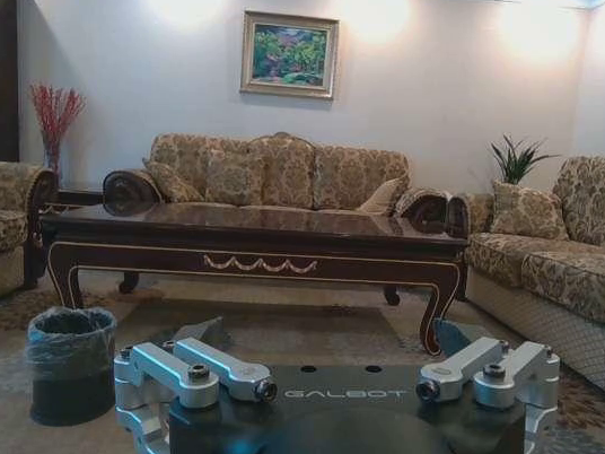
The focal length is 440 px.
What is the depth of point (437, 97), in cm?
382.7
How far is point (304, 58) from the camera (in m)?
3.705
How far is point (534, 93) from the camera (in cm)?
388.1
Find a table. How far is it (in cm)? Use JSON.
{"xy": [257, 224], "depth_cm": 189.7}
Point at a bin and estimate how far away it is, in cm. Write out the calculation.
Position in the image: (70, 361)
Edges: (69, 425), (71, 309)
Size in pixels = sqrt((71 - 69)^2 + (425 - 309)^2) = 116 px
Real size ≈ 34.4 cm
Depth = focal length * real size / size in pixels = 440 * 34.4 / 116 = 130.5 cm
